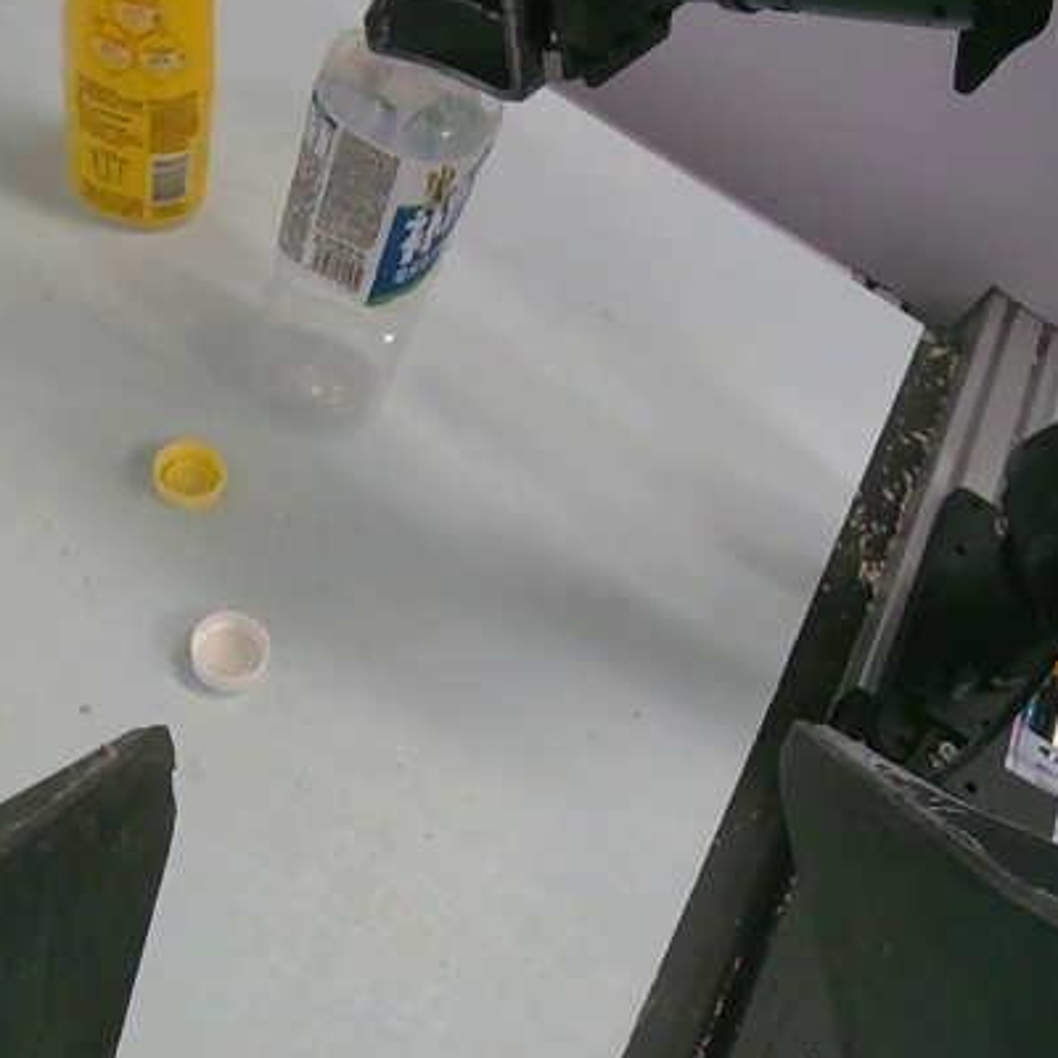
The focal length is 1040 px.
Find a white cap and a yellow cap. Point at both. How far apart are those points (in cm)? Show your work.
White cap: pixel (231, 651), depth ≈ 42.6 cm
Yellow cap: pixel (191, 469), depth ≈ 46.2 cm
Difference across the image ≈ 8.5 cm
Depth difference = 46.2 − 42.6 = 3.6 cm
Distance = √(difference across the image² + depth difference²) = √(8.5² + 3.6²) = 9.2 cm
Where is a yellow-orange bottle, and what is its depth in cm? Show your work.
Pixel: (138, 104)
Edge pixels: (67, 107), (210, 107)
Size in the image = 210 − 67 = 143 px
Real size ≈ 6.6 cm
Distance = focal length × real size / size in the image = 1040 × 6.6 / 143 = 48.0 cm
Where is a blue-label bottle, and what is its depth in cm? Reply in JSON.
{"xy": [379, 210], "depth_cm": 37.8}
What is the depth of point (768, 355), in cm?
62.4
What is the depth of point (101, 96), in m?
0.467
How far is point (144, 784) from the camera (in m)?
0.140
